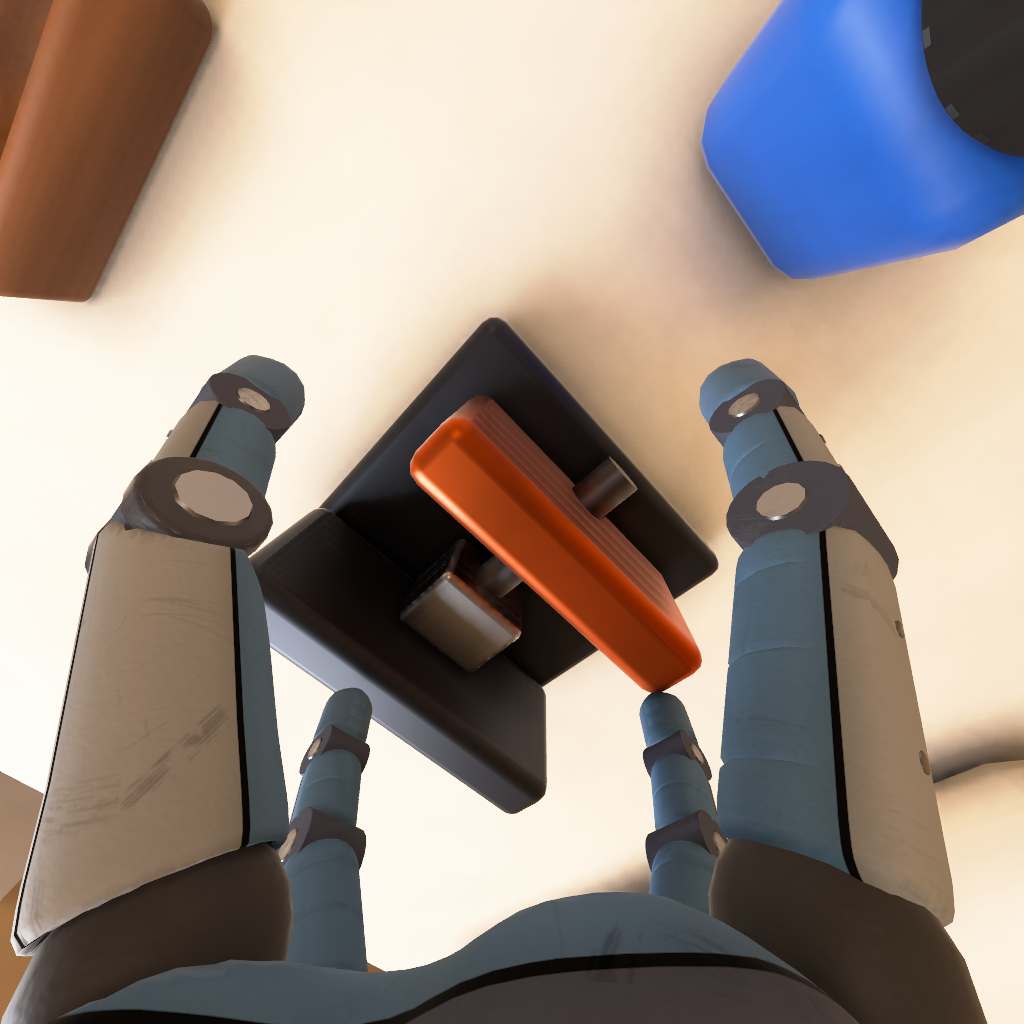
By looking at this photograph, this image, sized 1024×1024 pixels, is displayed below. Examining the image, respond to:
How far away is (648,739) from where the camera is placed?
15.0 centimetres

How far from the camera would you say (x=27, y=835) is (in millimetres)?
1397

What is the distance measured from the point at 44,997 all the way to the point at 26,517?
0.38 metres

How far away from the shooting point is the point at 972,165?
0.10 metres

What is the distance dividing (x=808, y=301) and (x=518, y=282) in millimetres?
138

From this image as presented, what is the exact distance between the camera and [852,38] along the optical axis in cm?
9.3

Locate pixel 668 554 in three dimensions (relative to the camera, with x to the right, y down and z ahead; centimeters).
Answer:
(8.4, 2.3, 21.7)

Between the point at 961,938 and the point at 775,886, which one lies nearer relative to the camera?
the point at 775,886

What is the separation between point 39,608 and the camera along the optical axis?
0.30m

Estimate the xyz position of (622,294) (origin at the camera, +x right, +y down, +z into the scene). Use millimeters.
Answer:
(54, -106, 197)

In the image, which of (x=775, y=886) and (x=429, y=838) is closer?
(x=775, y=886)

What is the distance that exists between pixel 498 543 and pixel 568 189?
164 millimetres

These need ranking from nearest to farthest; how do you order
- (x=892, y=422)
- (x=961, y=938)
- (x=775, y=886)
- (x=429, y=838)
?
(x=775, y=886), (x=892, y=422), (x=961, y=938), (x=429, y=838)

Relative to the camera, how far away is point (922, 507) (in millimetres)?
228

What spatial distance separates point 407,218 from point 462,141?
0.128ft

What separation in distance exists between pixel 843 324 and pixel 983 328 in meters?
0.06

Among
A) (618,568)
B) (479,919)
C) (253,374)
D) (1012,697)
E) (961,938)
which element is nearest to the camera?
(253,374)

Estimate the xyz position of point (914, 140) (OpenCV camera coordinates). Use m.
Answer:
(0.098, -0.091, 0.099)

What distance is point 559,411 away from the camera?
19.1 cm

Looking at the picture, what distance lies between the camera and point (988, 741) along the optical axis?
0.29 meters

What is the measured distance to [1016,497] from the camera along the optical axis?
222mm

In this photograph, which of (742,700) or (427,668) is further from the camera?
(427,668)

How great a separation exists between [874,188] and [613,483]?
0.372ft
